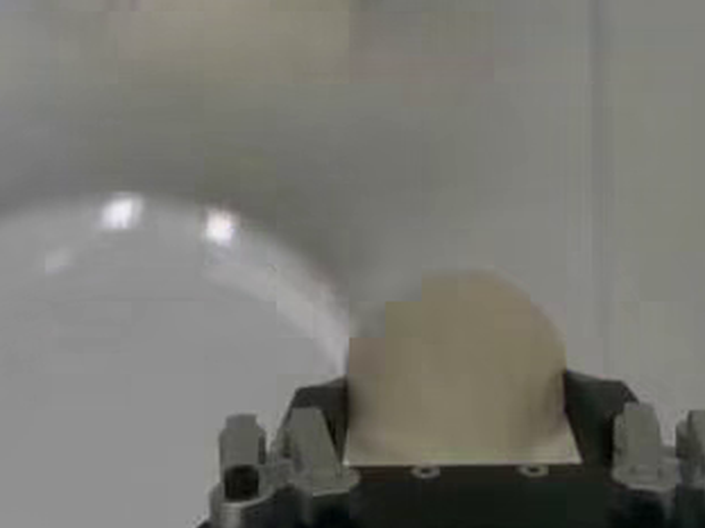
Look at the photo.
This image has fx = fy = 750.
Could you estimate how far the spot at column 105, row 175 is from the camera?
A) 193 millimeters B) 672 millimeters C) 292 millimeters D) 443 millimeters
Answer: D)
Work out how far the spot at column 100, row 524 is from the camera's viewpoint.
A) 796 millimeters B) 441 millimeters
Answer: B)
Measure the straight-line distance from the spot at column 524, row 50 to the spot at column 284, row 232.
A) 428 millimeters B) 225 millimeters
Answer: B)
What's the distance from my viewpoint to the spot at column 62, row 19?
A) 1525 millimeters B) 435 millimeters C) 661 millimeters D) 1004 millimeters
Answer: B)
Along the viewing direction, how far away is the spot at column 524, row 50?
A) 535 millimeters B) 157 millimeters C) 290 millimeters D) 85 millimeters
Answer: A)
Depth reading at the spot at column 284, row 232?
A) 1154 millimeters B) 742 millimeters C) 307 millimeters D) 477 millimeters
Answer: D)
From the camera, how far is the spot at column 318, row 302?
A) 233 millimeters B) 470 millimeters
Answer: B)
